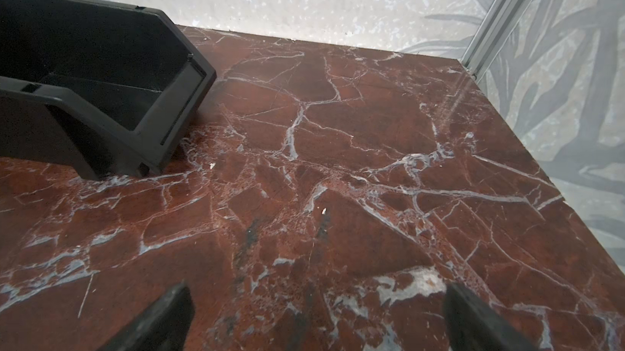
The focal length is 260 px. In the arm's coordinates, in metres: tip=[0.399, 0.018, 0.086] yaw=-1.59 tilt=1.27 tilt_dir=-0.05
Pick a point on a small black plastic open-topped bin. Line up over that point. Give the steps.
Small black plastic open-topped bin: pixel (86, 80)
Where the gripper would land: (296, 343)
Error right in the image ≈ -0.233 m
Error up in the image ≈ 0.209 m
Image right, in the arm's axes = (cos(yaw), sin(yaw)) = (cos(-1.59), sin(-1.59)) = (-0.019, -1.000)
Image up, in the arm's axes = (-sin(yaw), cos(yaw)) = (1.000, -0.019)
Move = error right · image right + error up · image up = -0.233 · (-0.019, -1.000) + 0.209 · (1.000, -0.019) = (0.213, 0.229) m
Target = tip + move = (0.399, 0.018) + (0.213, 0.229) = (0.612, 0.247) m
Length of the move = √(0.213² + 0.229²) = 0.313 m
Lined up before moving (within 0.02 m)? 0.313 ≥ 0.02, so no
